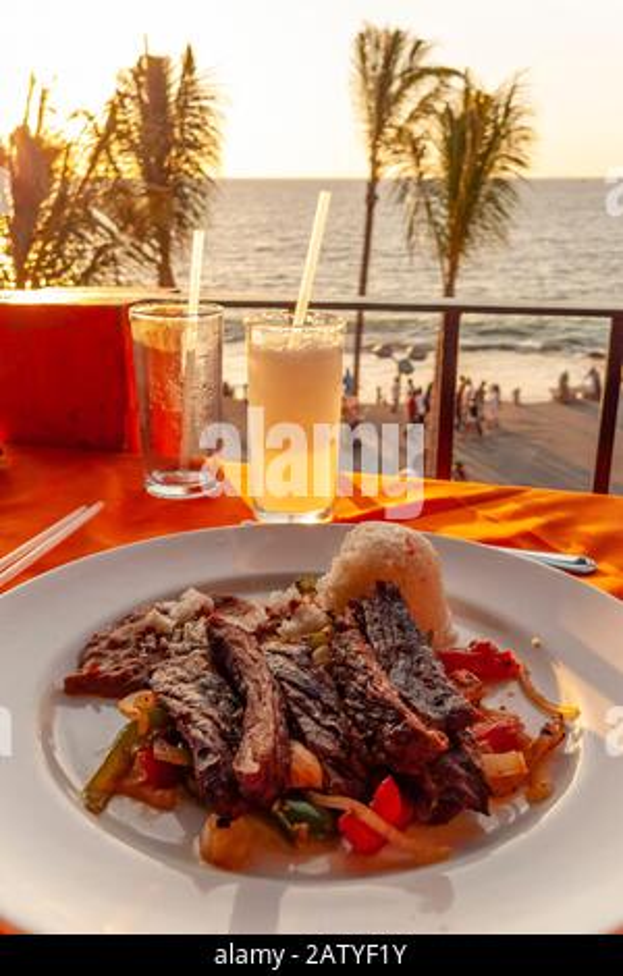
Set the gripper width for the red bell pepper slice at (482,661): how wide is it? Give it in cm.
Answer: 2.0 cm
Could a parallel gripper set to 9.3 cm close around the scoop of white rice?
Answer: Yes
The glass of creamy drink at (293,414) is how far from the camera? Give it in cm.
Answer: 90.1 cm
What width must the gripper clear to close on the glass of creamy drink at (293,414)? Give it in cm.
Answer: 5.9 cm
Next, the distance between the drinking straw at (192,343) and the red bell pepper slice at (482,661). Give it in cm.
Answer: 31.8 cm
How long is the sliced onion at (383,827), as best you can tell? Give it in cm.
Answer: 6.5 cm
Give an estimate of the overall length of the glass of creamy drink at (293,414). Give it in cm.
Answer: 13.4 cm
